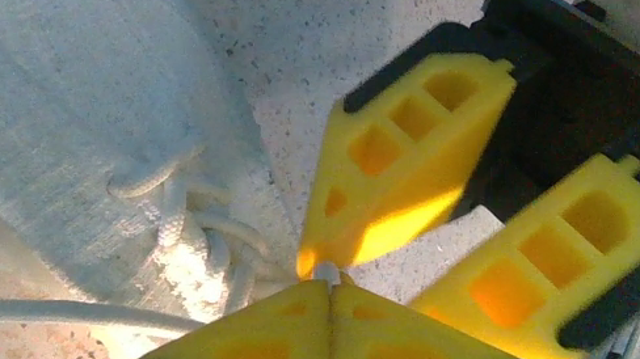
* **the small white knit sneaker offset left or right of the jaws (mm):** left by 56
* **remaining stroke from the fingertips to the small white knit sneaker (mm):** 32
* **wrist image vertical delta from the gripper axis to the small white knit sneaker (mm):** up by 18
